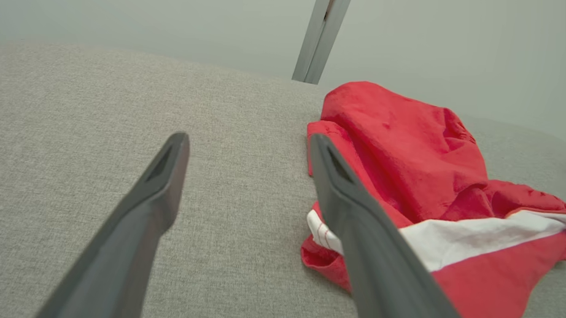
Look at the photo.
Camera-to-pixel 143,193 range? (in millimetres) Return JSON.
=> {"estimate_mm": 75}
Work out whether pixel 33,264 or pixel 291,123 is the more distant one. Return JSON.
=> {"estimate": "pixel 291,123"}
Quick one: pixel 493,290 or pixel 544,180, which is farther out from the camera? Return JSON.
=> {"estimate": "pixel 544,180"}
